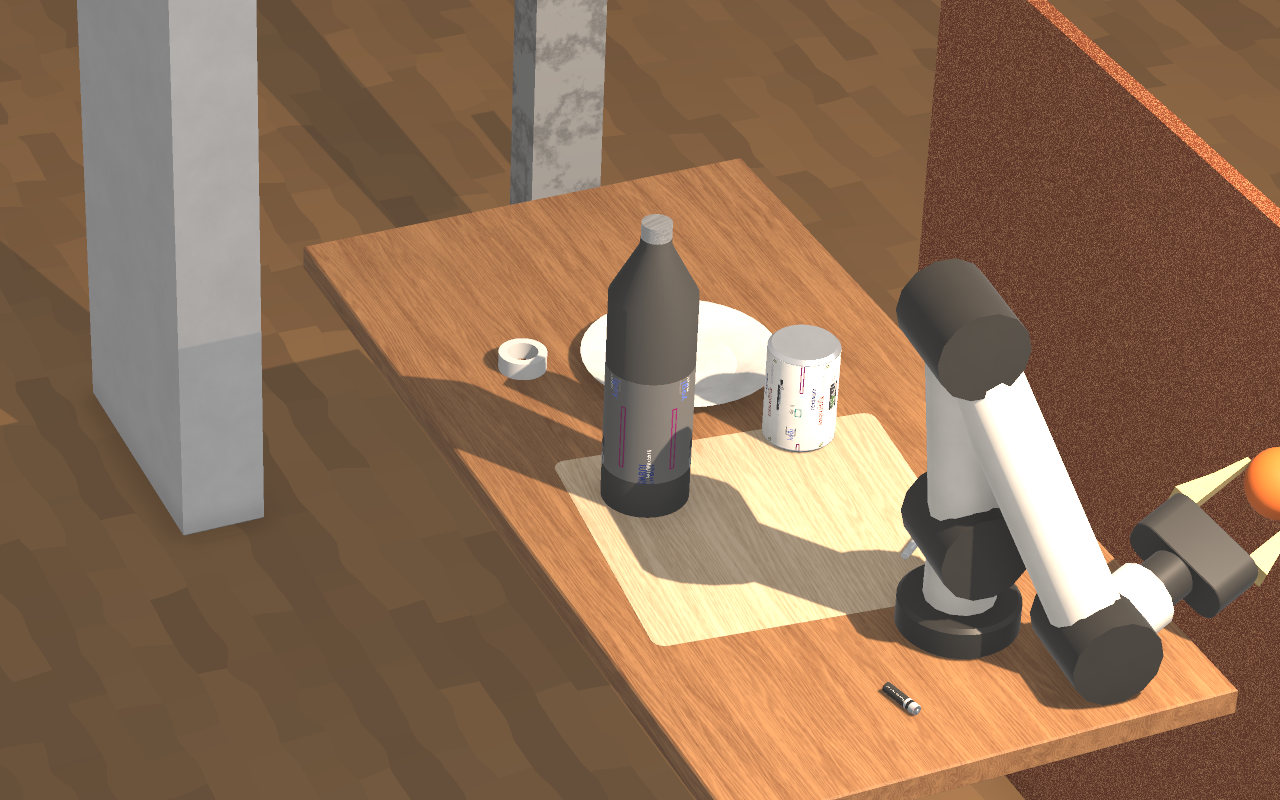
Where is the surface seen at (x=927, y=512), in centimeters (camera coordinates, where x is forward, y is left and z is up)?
(388.8, -26.7, -10.5)

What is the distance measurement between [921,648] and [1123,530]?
704mm

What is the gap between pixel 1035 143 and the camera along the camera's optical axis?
4572 mm

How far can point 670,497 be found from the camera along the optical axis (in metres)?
4.09

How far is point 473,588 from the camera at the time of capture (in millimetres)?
5244

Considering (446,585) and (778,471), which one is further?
(446,585)

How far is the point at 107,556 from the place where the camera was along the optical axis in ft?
17.29

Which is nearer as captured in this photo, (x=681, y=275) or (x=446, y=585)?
(x=681, y=275)

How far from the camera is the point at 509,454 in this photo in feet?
13.70

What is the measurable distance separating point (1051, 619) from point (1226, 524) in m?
0.55

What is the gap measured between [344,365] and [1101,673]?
201.8 centimetres

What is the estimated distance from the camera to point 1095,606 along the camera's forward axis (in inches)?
151.01

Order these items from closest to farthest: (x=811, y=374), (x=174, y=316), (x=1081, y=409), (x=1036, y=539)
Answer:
(x=1036, y=539), (x=811, y=374), (x=1081, y=409), (x=174, y=316)

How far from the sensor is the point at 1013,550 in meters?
3.87

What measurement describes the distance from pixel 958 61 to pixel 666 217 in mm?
831

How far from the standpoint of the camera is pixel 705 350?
4.34 metres

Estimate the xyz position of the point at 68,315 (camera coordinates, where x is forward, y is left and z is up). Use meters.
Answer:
(5.738, 0.784, 0.116)
